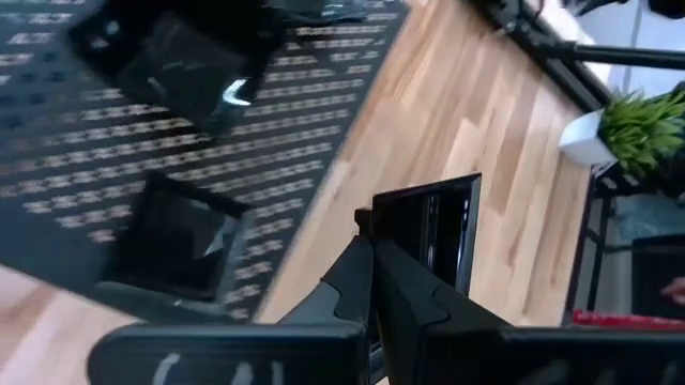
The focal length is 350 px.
Check whether the small square black plate near 179,241 measures more than 0.038 m from side to side. -> Yes
What's the range from the camera to the small square black plate near 179,241, in m? No need to be exact. -> 0.20 m
